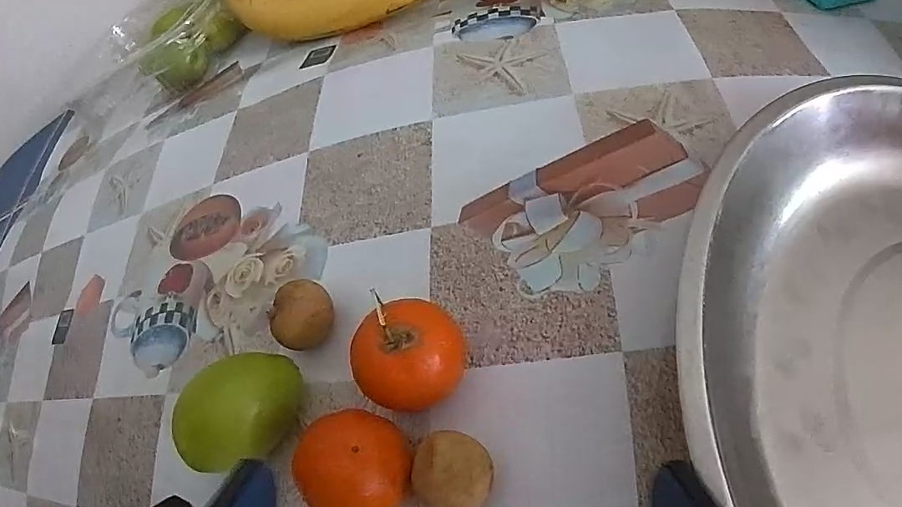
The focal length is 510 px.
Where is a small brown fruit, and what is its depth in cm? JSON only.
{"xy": [454, 469], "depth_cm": 14.1}
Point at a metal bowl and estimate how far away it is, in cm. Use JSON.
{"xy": [844, 315], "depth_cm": 14.0}
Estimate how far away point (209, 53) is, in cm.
32.2
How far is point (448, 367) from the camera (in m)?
0.15
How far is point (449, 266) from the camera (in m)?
0.19
